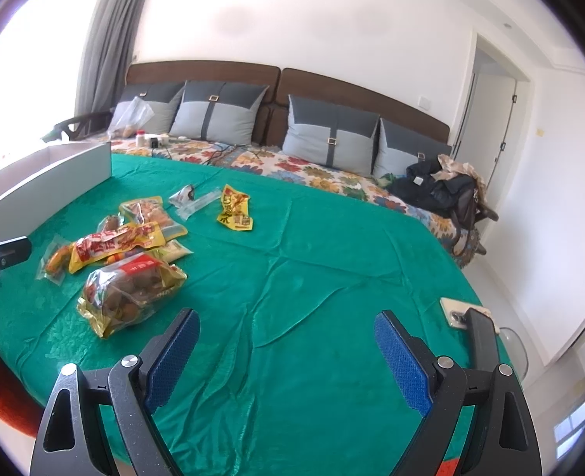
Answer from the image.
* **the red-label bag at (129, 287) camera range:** 8in
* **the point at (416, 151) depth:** 53in
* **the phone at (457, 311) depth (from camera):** 14in
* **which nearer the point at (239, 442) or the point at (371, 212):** the point at (239, 442)
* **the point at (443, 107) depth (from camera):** 54in
